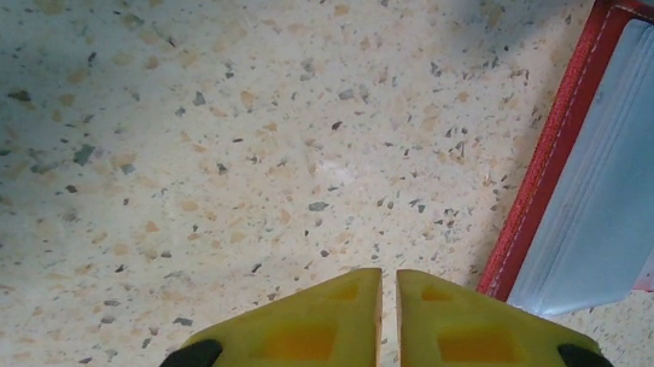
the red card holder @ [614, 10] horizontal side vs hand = Right
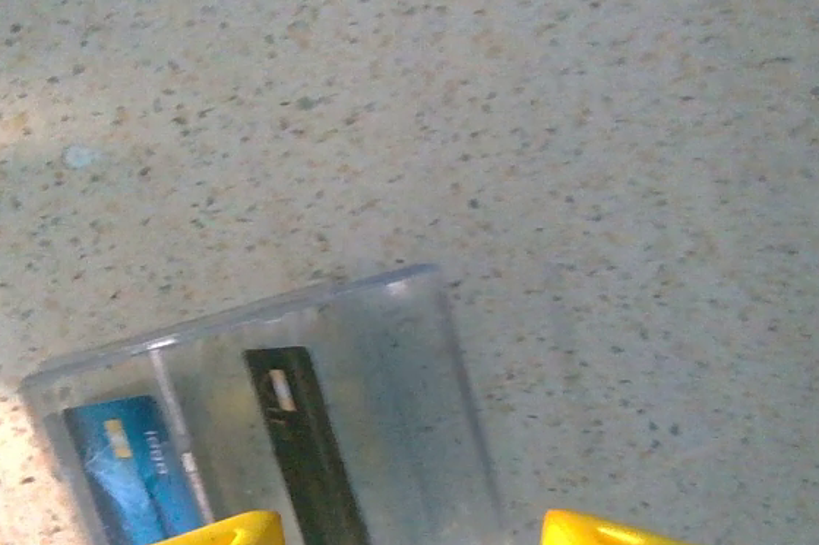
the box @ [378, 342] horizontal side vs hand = Left
